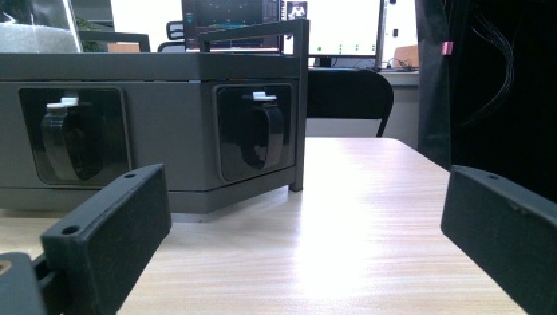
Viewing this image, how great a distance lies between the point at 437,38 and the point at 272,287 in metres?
1.466

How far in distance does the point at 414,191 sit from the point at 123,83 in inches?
9.63

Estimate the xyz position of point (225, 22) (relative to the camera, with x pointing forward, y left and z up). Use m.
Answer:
(1.889, 0.344, 0.880)

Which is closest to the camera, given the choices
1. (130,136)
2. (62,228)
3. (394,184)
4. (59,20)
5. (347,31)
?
(62,228)

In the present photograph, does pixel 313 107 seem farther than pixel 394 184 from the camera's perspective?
Yes

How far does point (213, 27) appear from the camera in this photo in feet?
6.221

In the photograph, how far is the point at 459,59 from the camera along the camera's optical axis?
1.265 meters

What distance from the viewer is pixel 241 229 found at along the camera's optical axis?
0.645ft

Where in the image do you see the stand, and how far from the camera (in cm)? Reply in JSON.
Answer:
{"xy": [150, 130], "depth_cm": 18.0}

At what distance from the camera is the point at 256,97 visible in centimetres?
19.1

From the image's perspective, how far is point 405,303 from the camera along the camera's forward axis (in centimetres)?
13.5

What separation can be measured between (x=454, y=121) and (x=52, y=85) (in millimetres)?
1492

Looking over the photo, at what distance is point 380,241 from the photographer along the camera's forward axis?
0.184 meters

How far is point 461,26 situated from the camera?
1.225 meters

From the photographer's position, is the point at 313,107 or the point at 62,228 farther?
the point at 313,107

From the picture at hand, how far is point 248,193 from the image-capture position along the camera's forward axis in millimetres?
214

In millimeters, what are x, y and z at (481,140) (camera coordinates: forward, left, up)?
(1281, -899, 77)

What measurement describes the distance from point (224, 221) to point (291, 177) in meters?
0.070
